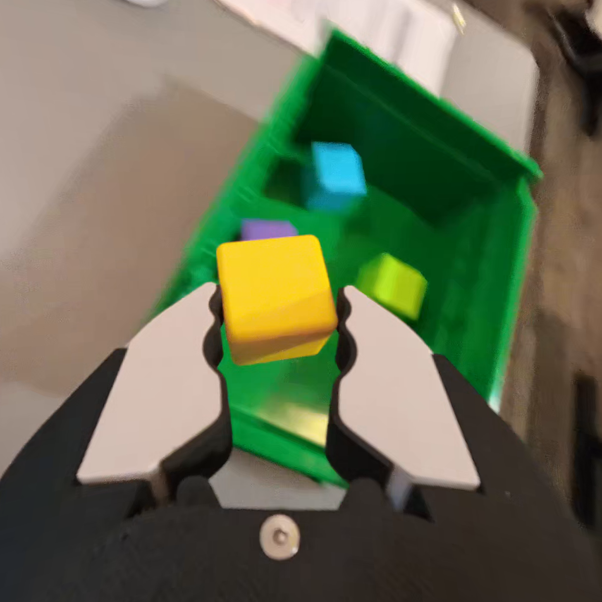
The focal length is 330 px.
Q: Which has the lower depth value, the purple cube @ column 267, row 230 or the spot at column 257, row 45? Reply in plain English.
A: Depth-wise, of the purple cube @ column 267, row 230 and the spot at column 257, row 45, the nearer is the purple cube @ column 267, row 230.
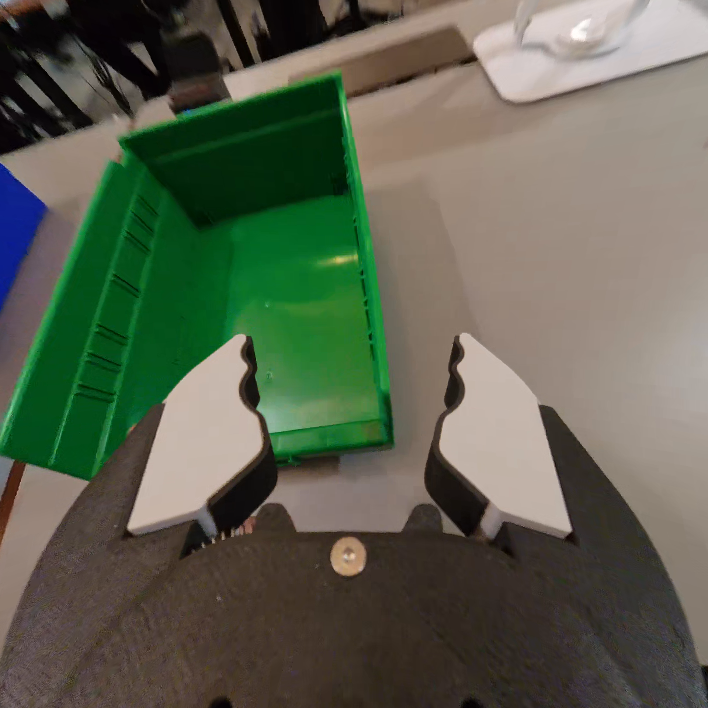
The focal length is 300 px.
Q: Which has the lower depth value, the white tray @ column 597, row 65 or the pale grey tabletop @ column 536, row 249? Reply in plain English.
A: Depth-wise, of the white tray @ column 597, row 65 and the pale grey tabletop @ column 536, row 249, the nearer is the pale grey tabletop.
